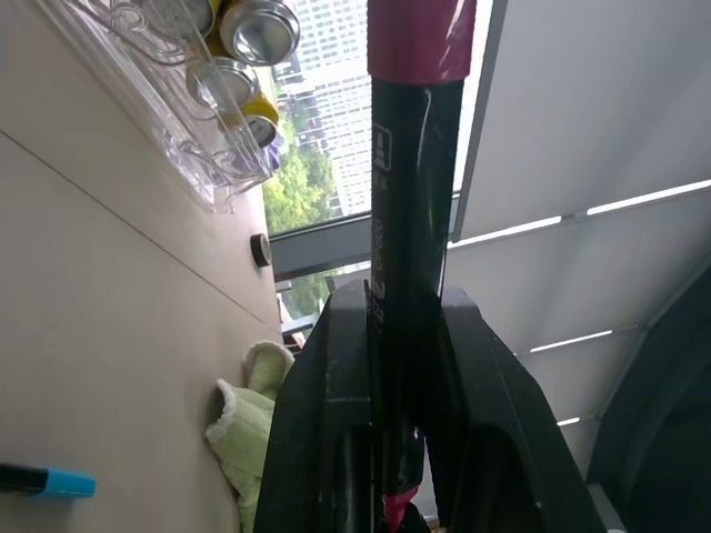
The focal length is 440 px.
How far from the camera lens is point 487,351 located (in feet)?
0.226

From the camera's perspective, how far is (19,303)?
18.8 cm

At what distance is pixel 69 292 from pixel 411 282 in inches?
8.41

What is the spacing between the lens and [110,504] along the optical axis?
0.211m

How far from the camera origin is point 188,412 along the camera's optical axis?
31.3 centimetres

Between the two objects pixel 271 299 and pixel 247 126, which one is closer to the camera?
pixel 247 126

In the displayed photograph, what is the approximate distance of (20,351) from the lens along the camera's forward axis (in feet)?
0.600

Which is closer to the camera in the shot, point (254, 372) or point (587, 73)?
point (254, 372)

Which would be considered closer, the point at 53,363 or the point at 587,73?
the point at 53,363

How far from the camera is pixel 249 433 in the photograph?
0.338 m

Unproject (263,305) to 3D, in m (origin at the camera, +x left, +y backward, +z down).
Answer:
(0.121, -0.586, 0.043)

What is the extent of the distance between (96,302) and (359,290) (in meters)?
0.208

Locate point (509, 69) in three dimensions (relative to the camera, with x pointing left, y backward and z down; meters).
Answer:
(-0.303, -0.863, -0.404)

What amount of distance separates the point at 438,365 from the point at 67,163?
0.254 m

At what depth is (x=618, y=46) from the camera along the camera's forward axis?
0.838 meters

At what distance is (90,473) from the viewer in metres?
0.204

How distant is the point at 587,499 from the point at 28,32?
1.038ft

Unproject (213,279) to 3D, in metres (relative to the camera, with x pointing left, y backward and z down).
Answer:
(0.135, -0.420, 0.006)

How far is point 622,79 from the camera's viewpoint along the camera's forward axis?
89.5 cm

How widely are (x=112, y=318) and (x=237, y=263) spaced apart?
0.835 feet

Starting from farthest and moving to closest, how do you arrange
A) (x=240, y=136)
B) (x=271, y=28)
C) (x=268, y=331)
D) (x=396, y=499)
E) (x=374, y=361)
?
1. (x=268, y=331)
2. (x=240, y=136)
3. (x=271, y=28)
4. (x=396, y=499)
5. (x=374, y=361)

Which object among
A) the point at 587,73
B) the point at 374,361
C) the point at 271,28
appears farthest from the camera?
the point at 587,73

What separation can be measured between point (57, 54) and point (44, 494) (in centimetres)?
23.6
